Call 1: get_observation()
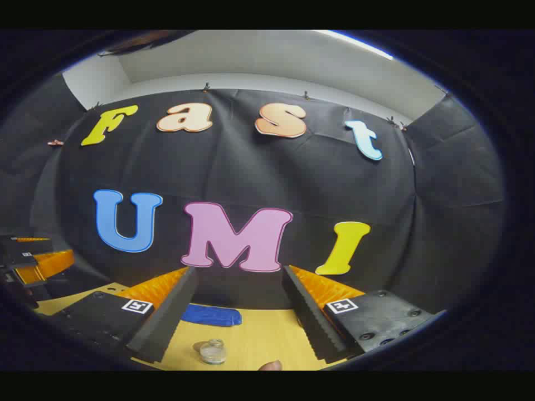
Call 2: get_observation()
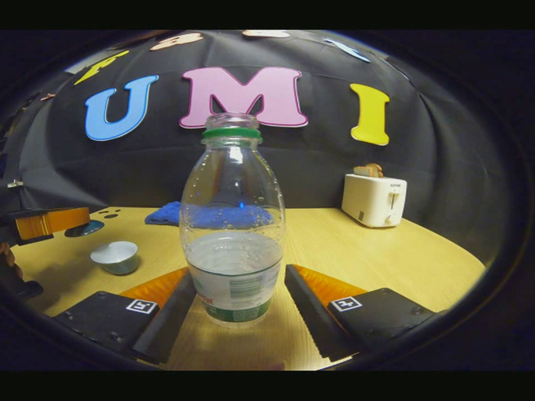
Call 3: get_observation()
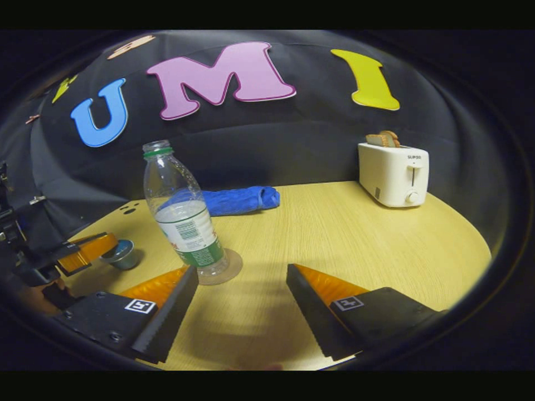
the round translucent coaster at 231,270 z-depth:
23.3 cm
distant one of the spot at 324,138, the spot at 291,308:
the spot at 324,138
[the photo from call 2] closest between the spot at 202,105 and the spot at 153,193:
the spot at 202,105
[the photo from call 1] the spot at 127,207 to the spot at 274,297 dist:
69.6 cm
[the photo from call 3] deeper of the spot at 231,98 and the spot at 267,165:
the spot at 267,165
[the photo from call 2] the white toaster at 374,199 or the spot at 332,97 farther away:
the spot at 332,97
